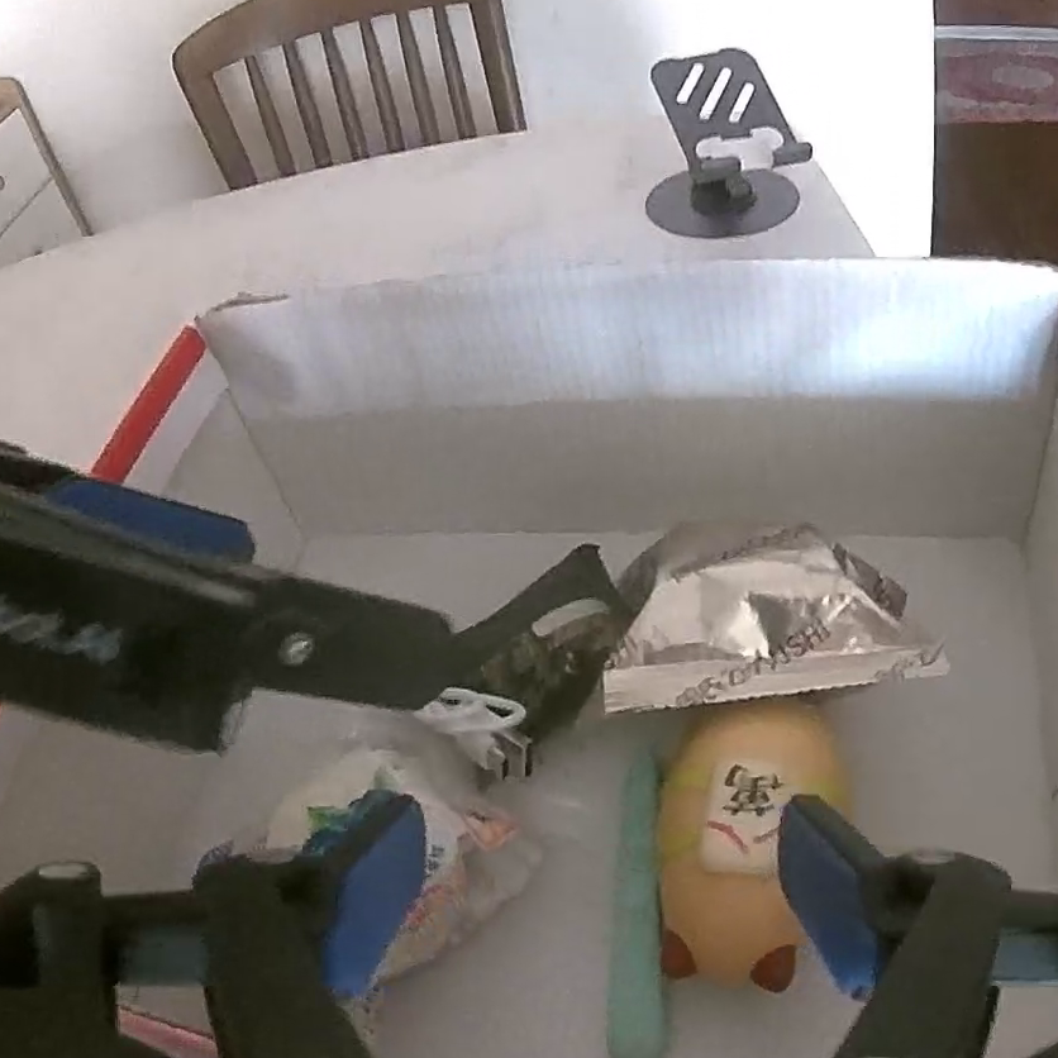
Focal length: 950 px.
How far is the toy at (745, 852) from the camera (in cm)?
23.4
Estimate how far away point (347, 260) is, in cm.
50.5
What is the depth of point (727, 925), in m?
0.206
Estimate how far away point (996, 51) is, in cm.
226.0
